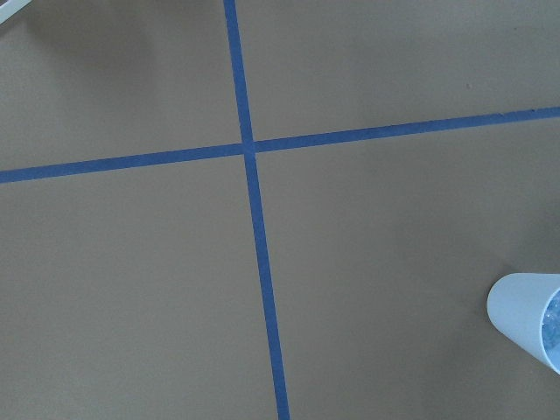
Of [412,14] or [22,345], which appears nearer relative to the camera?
[22,345]

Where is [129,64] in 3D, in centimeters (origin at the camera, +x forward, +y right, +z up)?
(34.4, -12.7, 12.5)

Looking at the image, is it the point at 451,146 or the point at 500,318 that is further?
the point at 451,146

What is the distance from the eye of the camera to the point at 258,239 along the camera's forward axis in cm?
35.4

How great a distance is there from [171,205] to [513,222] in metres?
0.308

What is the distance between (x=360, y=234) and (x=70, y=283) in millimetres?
251

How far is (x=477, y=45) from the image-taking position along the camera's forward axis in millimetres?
370

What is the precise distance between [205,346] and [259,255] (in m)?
0.091

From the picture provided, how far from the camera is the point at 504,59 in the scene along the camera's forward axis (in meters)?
0.372

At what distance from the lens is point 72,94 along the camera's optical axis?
0.340m

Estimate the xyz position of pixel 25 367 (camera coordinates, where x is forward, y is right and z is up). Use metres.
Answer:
(0.338, -0.212, -0.130)

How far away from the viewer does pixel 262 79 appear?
353 millimetres

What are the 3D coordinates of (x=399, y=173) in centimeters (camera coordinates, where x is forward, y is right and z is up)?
(36.4, 10.6, 3.5)

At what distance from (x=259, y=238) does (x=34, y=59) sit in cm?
24.0

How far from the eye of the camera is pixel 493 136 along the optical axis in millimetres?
372

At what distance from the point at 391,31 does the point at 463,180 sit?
0.148m

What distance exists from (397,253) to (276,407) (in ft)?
0.565

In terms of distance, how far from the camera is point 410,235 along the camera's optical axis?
0.365 meters

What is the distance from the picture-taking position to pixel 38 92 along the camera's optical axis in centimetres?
33.7

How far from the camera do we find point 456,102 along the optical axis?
0.369 m
